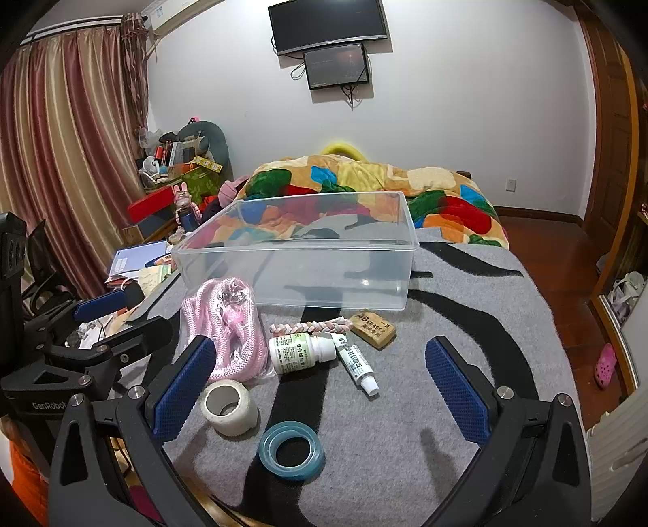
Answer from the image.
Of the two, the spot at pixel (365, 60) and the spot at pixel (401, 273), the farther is the spot at pixel (365, 60).
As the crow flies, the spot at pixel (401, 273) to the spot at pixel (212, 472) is 21.8 cm.
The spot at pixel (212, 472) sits 11.8 cm from the camera.
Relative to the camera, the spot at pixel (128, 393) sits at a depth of 5.8 cm.
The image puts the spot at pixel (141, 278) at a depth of 72.3 cm.
